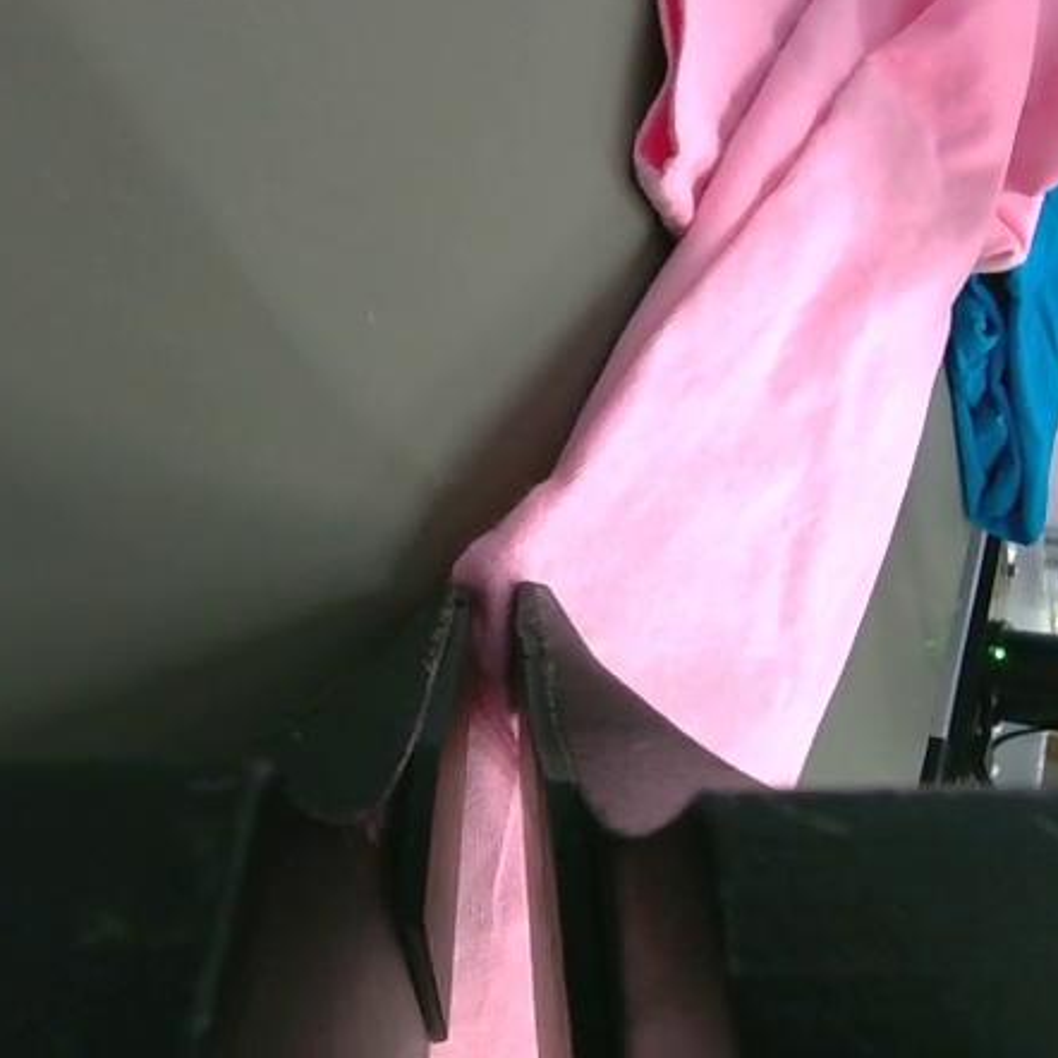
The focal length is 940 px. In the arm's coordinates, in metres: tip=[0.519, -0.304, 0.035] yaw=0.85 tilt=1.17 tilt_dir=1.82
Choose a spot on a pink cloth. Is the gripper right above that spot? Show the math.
Pink cloth: pixel (889, 75)
Spot straight below the gripper: (489, 605)
Offset right in the image ≈ 0.192 m
Offset up in the image ≈ 0.146 m
Image right, in the arm's axes = (cos(yaw), sin(yaw)) = (cos(0.85), sin(0.85)) = (0.660, 0.751)
Image up, in the arm's axes = (-sin(yaw), cos(yaw)) = (-0.751, 0.660)
Move = offset right × image right + offset up × image up = 0.192 × (0.660, 0.751) + 0.146 × (-0.751, 0.660) = (0.017, 0.241) m
Goal = tip + move = (0.519, -0.304) + (0.017, 0.241) = (0.536, -0.063) m
Distance to move = √(0.017² + 0.241²) = 0.242 m
Lined up (within 0.02 m)? 0.242 ≥ 0.02, so no
